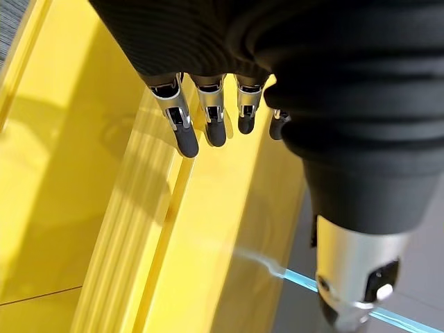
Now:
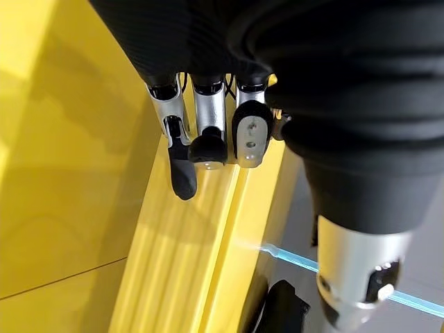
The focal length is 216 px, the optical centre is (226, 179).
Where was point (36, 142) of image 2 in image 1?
[56, 162]
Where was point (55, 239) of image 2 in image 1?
[64, 247]
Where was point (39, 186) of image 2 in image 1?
[55, 199]
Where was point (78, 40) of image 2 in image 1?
[97, 82]
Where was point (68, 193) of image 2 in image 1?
[79, 207]
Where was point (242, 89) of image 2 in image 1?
on the gripper
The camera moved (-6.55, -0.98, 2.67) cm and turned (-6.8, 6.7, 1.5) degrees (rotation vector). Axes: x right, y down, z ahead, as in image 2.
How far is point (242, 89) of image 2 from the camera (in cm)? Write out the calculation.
Same point in image 1: it moves with the camera, so can't triangulate
Estimated depth: about 11.6 cm
